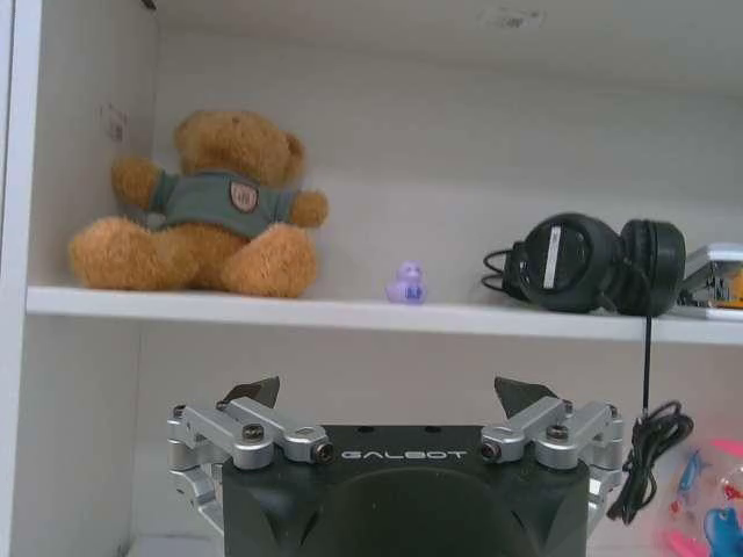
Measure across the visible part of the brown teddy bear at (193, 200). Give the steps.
Actual span ≈ 21.5 cm
Edge pixels: (121, 197), (326, 207)
Span in the image = √((326 - 121)² + (207 - 197)²) = 205 px
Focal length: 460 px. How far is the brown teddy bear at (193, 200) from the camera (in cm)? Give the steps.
Depth = focal length · actual span / span in the image = 460 · 21.5 / 205 = 48.2 cm
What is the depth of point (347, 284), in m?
0.598
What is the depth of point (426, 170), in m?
0.611
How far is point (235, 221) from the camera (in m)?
0.459
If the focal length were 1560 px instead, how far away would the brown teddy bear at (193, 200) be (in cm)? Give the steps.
Depth = focal length · actual span / span in the image = 1560 · 21.5 / 205 = 163.6 cm
